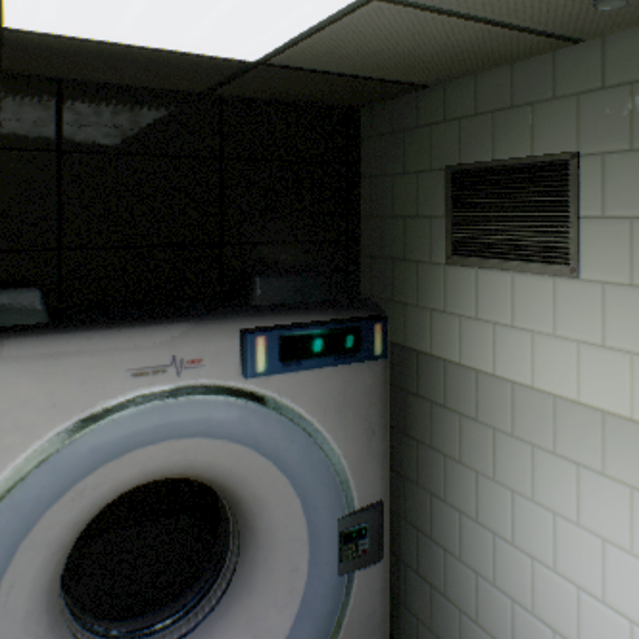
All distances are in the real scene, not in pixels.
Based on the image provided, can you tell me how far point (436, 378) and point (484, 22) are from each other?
192cm

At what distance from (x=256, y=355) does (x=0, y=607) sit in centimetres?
121

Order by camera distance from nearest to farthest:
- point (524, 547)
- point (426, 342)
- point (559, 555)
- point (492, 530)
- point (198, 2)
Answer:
point (198, 2), point (559, 555), point (524, 547), point (492, 530), point (426, 342)

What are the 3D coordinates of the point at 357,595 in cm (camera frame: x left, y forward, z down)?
(-21, 315, 126)

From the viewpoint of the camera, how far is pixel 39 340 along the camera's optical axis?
7.89 ft

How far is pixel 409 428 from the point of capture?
3.63m

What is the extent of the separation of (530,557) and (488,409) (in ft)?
2.10

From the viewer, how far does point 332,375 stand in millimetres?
2918

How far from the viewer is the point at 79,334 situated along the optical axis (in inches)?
97.1

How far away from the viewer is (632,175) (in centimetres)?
210

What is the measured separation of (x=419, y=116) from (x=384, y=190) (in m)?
0.54

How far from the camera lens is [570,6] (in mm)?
1785

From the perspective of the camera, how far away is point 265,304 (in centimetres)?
290

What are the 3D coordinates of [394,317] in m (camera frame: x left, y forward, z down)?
(-0.46, 3.66, -0.03)

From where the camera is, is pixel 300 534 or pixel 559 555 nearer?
pixel 559 555

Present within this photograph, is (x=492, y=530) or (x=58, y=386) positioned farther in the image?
(x=492, y=530)

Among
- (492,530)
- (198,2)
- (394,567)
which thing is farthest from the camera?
(394,567)

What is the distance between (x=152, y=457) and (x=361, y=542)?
1.06 meters

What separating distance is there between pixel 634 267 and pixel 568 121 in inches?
25.8

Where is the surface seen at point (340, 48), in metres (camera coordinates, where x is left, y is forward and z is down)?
(-0.09, 2.37, -1.11)

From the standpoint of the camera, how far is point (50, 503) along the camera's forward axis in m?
2.48

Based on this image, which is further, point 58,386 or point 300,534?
point 300,534

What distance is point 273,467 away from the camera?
9.46ft
